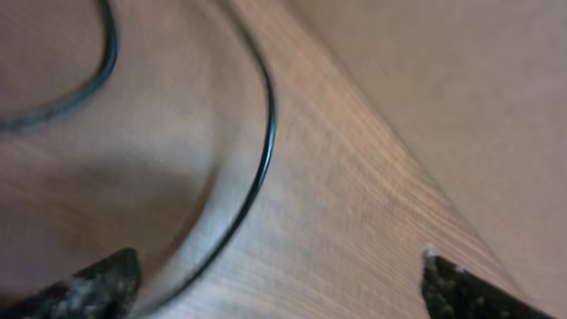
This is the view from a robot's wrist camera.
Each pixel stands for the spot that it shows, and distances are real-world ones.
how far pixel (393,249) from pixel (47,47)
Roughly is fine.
26 cm
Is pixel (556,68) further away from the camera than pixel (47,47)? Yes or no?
yes
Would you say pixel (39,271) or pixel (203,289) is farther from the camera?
pixel (203,289)
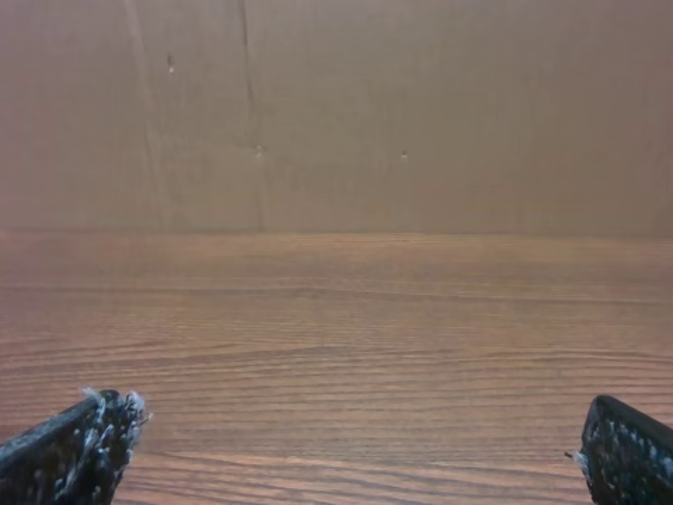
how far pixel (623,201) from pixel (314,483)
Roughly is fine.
54 cm
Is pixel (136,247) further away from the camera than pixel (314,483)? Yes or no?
yes
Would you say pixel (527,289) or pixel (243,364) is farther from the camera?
pixel (527,289)
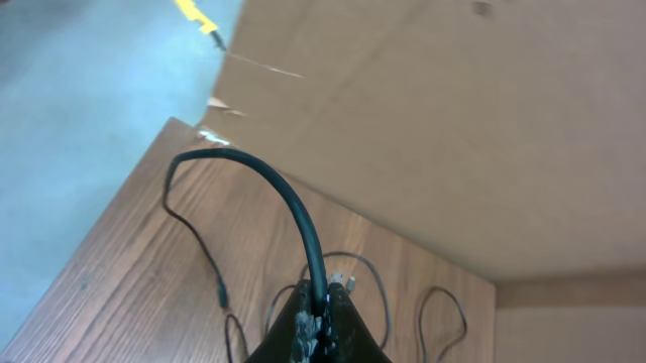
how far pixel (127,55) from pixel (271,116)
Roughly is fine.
122 cm
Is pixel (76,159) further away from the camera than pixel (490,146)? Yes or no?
yes
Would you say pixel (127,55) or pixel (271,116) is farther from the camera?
pixel (127,55)
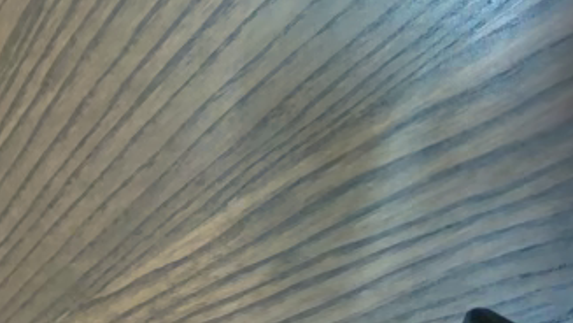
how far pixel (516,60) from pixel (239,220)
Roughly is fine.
10 cm
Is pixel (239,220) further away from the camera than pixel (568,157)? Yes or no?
yes
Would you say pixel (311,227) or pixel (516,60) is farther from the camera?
pixel (311,227)
